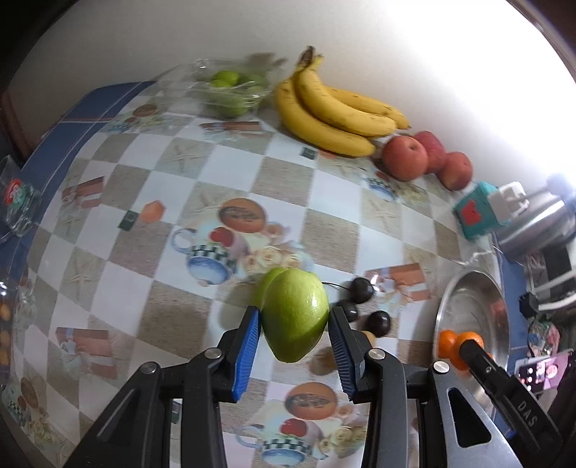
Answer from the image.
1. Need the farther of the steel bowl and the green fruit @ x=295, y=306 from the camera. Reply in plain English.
The steel bowl sits farther back.
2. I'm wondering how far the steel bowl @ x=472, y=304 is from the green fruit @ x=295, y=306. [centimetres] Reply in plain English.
approx 33 centimeters
